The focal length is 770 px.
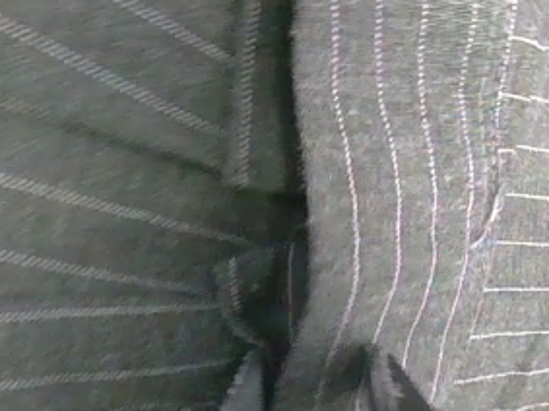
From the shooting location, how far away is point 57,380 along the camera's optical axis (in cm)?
13.2

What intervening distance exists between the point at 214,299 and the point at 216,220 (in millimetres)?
15

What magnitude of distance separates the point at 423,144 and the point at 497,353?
67 mm

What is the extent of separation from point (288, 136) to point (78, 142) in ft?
0.13

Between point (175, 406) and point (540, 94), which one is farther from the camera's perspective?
point (540, 94)

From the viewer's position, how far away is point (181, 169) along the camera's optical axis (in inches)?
5.42

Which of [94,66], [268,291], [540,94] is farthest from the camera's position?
[540,94]

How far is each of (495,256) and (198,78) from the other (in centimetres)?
8.9

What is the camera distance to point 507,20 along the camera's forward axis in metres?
0.16

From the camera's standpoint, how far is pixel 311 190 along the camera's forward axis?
0.14 meters

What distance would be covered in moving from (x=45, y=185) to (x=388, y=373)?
6.5cm

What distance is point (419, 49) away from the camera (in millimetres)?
150

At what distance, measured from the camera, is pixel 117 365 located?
137 mm

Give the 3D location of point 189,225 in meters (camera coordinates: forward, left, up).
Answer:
(0.140, 0.015, -0.004)

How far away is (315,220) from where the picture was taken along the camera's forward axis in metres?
0.14

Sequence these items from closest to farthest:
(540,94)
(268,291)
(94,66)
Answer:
(94,66)
(268,291)
(540,94)

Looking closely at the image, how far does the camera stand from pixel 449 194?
0.16m

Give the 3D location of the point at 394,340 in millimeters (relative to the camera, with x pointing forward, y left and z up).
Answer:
(164, -26, -29)

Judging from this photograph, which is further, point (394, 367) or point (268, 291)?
point (268, 291)

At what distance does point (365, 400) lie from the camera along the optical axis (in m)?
0.17

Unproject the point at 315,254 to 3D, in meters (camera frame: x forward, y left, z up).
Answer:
(0.144, -0.008, -0.009)

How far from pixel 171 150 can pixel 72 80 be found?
2.0cm

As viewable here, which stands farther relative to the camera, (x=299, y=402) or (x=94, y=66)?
(x=299, y=402)
